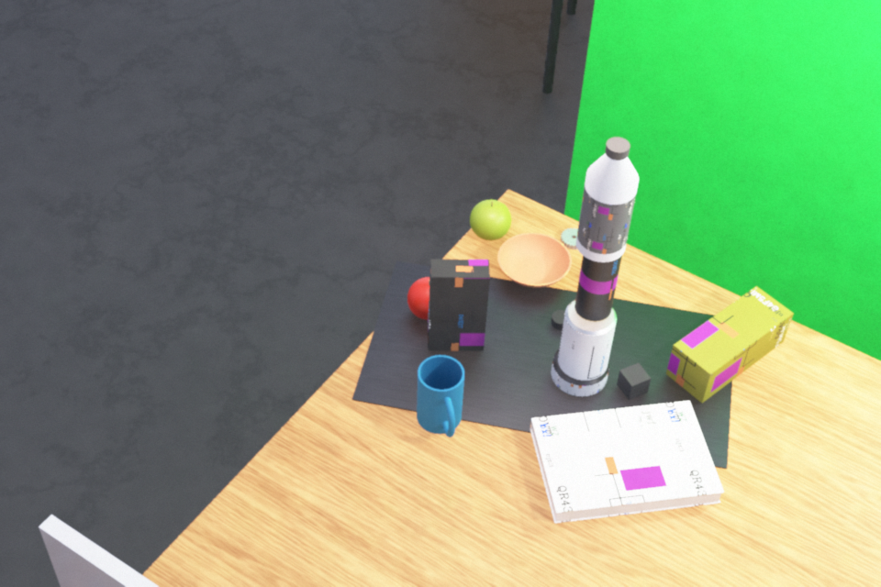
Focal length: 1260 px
From the lens, the box at (458, 304) is about 6.1 ft away.
The distance of the can at (585, 345) from the bottle at (607, 204) is about 0.9 ft.
In this image, the point at (826, 380) is behind the bottle at (607, 204) by roughly 1.0 ft.
The book at (624, 461) sits 5.9 ft from the camera.
The camera's distance to the can at (585, 345) comes out to 5.9 ft.
The range from the camera to the point at (686, 486) is 5.8 ft.
Seen from the camera, of the point at (562, 251) and the point at (368, 305) the further one is the point at (368, 305).
The distance between the lens and the point at (681, 99) is 7.3 ft.
